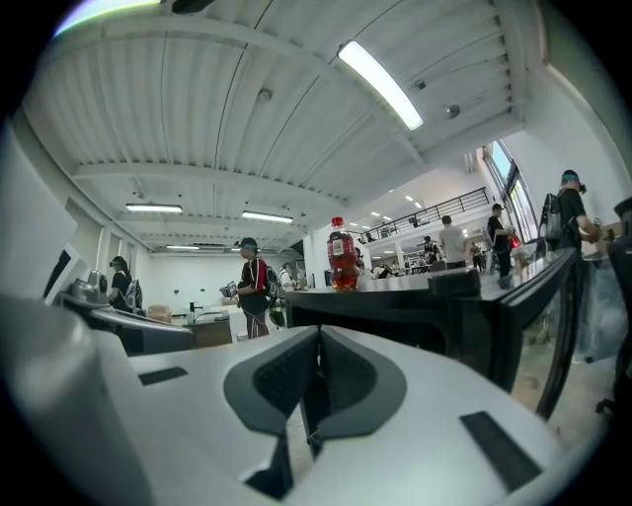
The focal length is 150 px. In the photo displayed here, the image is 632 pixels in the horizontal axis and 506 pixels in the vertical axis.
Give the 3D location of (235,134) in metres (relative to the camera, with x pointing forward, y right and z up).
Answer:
(1.410, -1.014, 1.436)

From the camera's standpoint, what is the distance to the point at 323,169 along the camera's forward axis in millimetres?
2332

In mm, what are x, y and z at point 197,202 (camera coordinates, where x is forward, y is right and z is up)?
(2473, -2478, 1021)

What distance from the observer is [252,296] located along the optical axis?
157.7cm

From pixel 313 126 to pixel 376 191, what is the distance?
5.891 ft

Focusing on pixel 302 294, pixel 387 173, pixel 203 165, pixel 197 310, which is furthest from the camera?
pixel 387 173

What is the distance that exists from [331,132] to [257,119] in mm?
927

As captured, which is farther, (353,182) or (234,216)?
(234,216)

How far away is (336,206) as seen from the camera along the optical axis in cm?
327.8

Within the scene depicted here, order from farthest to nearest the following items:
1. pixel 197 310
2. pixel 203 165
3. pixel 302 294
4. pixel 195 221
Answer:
pixel 195 221 → pixel 203 165 → pixel 197 310 → pixel 302 294

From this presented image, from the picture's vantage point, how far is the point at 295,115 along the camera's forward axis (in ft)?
4.358

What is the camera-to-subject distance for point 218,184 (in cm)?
218.3

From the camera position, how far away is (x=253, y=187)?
2243 millimetres

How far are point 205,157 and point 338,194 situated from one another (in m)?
2.536

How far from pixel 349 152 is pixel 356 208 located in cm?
139.3

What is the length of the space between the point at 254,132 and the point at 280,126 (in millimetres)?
337

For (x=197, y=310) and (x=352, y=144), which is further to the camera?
(x=352, y=144)

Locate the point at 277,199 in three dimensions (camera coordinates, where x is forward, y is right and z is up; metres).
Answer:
(3.023, -0.858, 1.129)

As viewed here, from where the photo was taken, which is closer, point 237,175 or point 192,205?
point 237,175

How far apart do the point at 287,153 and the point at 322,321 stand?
7.402 ft

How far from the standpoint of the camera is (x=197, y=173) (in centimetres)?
167.9

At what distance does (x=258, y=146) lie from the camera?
1.679 metres

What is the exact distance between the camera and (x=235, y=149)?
162.7 cm
